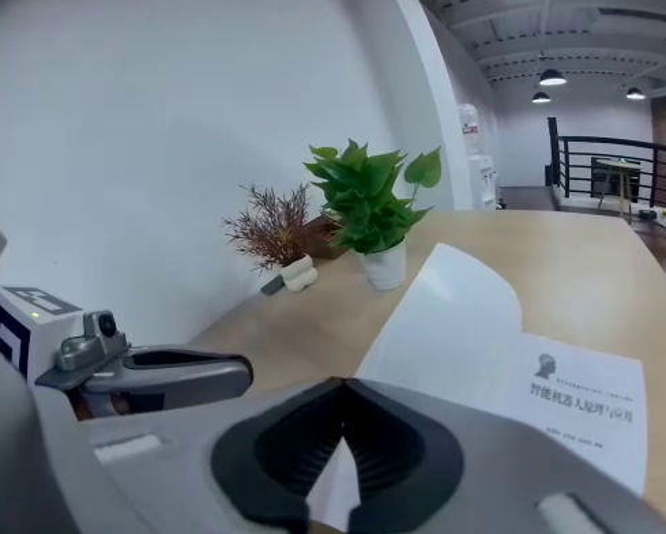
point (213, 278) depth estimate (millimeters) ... 572
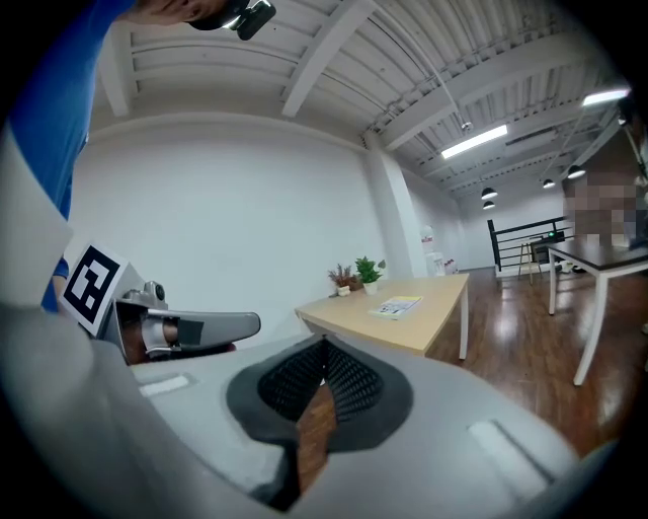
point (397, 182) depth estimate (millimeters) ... 2003
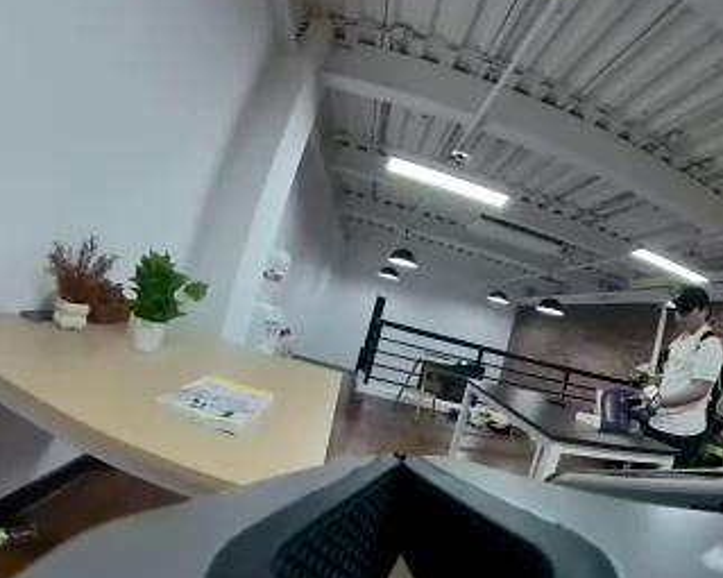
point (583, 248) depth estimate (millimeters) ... 4200
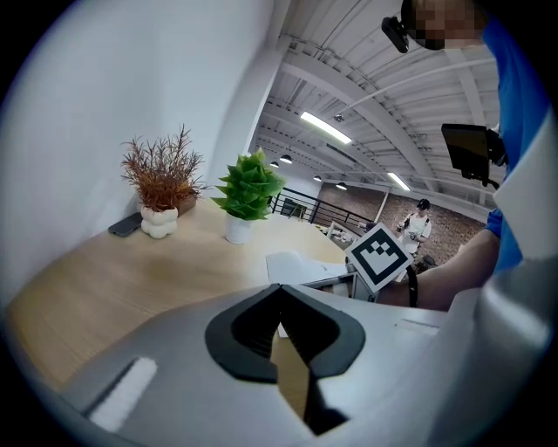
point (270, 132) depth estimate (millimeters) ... 4555
